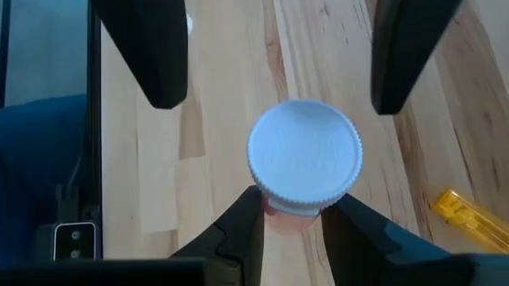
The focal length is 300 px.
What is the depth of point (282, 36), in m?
0.303
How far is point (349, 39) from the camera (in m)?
0.282
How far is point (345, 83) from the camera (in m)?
0.276
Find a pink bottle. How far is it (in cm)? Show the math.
Pixel: (302, 157)
Endpoints: (277, 103), (332, 204)
Apparent size = √((332 − 277)² + (204 − 103)²) = 115 px
Real size ≈ 2.8 cm
Depth = focal length × real size ÷ apparent size = 300 × 2.8 ÷ 115 = 7.3 cm
